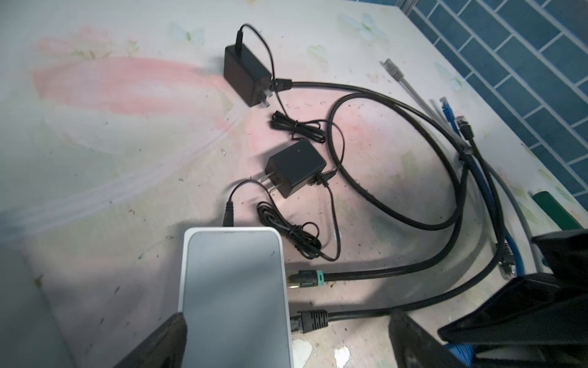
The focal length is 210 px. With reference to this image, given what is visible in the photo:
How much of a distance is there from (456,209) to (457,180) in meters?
0.061

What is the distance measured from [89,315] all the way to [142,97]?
0.178 metres

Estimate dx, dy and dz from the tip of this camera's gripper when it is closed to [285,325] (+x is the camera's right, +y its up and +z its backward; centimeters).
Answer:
(0.0, -2.6, -4.4)

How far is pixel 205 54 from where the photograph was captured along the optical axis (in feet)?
0.830

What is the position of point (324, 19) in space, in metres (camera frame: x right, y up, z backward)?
(0.072, 0.321, -0.390)

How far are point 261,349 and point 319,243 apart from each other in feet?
0.274

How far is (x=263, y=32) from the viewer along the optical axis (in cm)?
31.2

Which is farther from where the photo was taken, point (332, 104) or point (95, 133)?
point (332, 104)

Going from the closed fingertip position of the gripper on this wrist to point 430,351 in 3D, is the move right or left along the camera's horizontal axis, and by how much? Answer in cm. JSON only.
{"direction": "right", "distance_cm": 4.8}

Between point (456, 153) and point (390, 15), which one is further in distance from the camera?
point (390, 15)

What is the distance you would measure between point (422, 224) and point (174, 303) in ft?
0.845

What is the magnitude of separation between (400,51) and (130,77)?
496 millimetres

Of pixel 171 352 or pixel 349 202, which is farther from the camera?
pixel 349 202

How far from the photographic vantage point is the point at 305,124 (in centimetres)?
23.0

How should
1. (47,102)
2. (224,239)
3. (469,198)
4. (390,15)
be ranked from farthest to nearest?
(390,15) > (469,198) > (47,102) > (224,239)

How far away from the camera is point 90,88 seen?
0.189 m

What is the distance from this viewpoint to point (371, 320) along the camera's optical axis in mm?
182

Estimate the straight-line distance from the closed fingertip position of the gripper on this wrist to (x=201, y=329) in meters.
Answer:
0.061

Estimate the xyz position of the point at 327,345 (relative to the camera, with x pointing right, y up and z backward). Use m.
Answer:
(0.033, -0.106, -0.162)

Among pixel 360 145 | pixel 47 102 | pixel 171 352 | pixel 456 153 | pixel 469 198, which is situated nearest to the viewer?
pixel 171 352

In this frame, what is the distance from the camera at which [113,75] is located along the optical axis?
20.2 cm

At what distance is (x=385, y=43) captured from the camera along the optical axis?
17.01 inches

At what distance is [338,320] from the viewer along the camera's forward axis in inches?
6.64

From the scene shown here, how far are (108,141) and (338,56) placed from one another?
0.348m

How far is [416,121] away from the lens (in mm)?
332

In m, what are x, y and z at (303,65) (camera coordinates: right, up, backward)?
(0.026, 0.190, -0.308)

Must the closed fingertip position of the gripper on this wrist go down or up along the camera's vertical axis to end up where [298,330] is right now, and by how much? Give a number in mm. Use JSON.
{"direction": "down", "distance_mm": 38}
